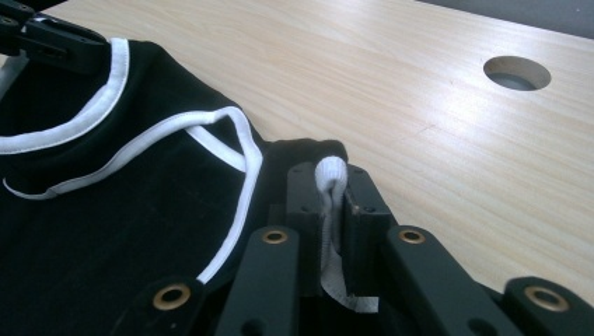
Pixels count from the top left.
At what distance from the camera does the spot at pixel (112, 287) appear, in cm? 16.3 cm from the camera.
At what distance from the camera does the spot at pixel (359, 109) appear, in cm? 24.2 cm from the camera.
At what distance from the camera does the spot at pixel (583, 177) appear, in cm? 19.0 cm from the camera.
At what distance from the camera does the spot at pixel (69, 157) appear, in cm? 19.6 cm from the camera.
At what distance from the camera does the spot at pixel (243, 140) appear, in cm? 19.8 cm from the camera.
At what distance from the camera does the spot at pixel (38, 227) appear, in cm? 19.4 cm from the camera.
